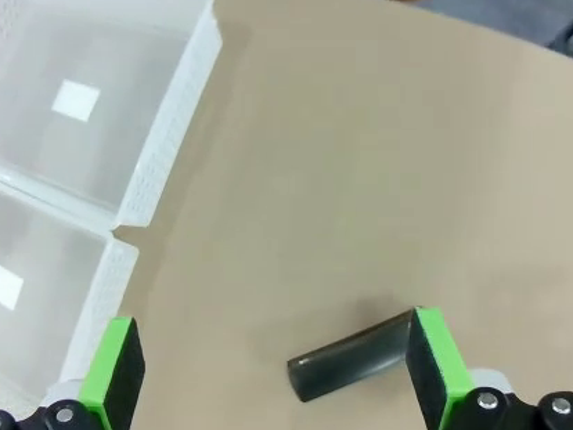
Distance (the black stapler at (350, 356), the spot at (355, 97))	0.221 m
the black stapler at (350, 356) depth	0.360 m
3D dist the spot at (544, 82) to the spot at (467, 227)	0.156 m
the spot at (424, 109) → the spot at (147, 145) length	0.236 m
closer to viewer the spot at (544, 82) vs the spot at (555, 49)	The spot at (544, 82)
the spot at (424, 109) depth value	0.422 m
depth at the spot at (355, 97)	0.434 m
